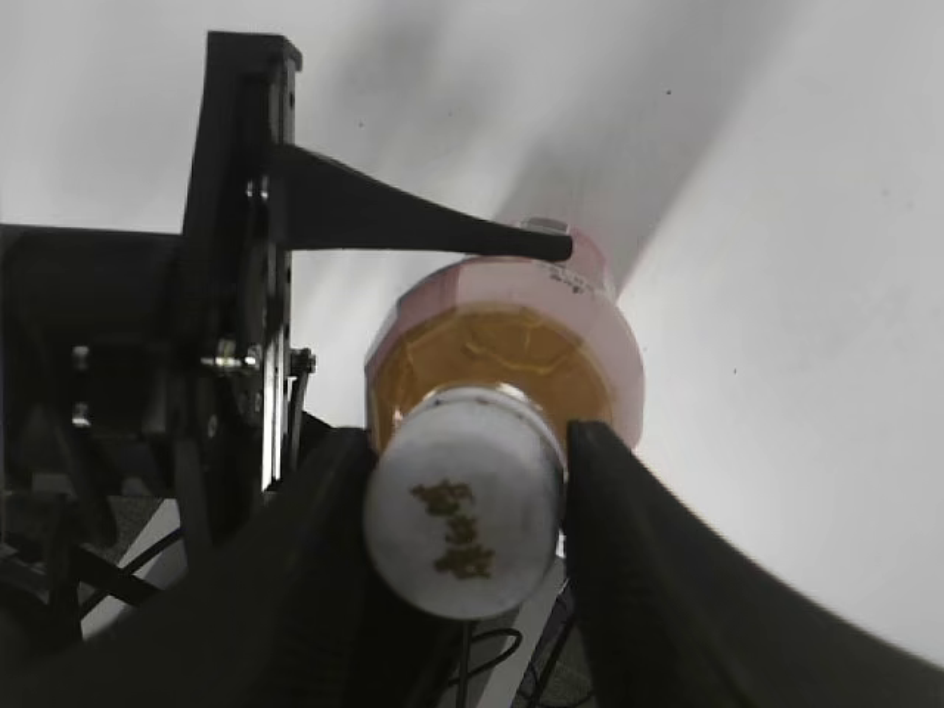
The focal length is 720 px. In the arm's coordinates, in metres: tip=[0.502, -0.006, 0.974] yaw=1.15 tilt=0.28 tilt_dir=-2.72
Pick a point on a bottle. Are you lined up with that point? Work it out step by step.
Bottle: at (503, 350)
Where the gripper would land: (468, 478)
Error right in the picture ≈ 0.002 m
Error up in the picture ≈ 0.016 m
Picture right, in the arm's axes = (cos(yaw), sin(yaw)) = (cos(1.15), sin(1.15)) = (0.408, 0.913)
Picture up, in the arm's axes = (-sin(yaw), cos(yaw)) = (-0.913, 0.408)
Move = error right · picture right + error up · picture up = 0.002 · (0.408, 0.913) + 0.016 · (-0.913, 0.408) = (-0.014, 0.008) m
Goal = tip + move = (0.502, -0.006) + (-0.014, 0.008) = (0.488, 0.002) m
Length of the move = √((-0.014)² + 0.008²) = 0.016 m
Lined up (within 0.02 m)? 0.016 < 0.02, so yes
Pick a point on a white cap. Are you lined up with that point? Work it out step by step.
White cap: at (466, 483)
Where the gripper would land: (468, 478)
Error right in the picture ≈ 0.004 m
Error up in the picture ≈ 0.009 m
Picture right, in the arm's axes = (cos(yaw), sin(yaw)) = (cos(1.15), sin(1.15)) = (0.408, 0.913)
Picture up, in the arm's axes = (-sin(yaw), cos(yaw)) = (-0.913, 0.408)
Move = error right · picture right + error up · picture up = 0.004 · (0.408, 0.913) + 0.009 · (-0.913, 0.408) = (-0.007, 0.007) m
Goal = tip + move = (0.502, -0.006) + (-0.007, 0.007) = (0.495, 0.001) m
Length of the move = √((-0.007)² + 0.007²) = 0.010 m
Lined up (within 0.02 m)? 0.010 < 0.02, so yes
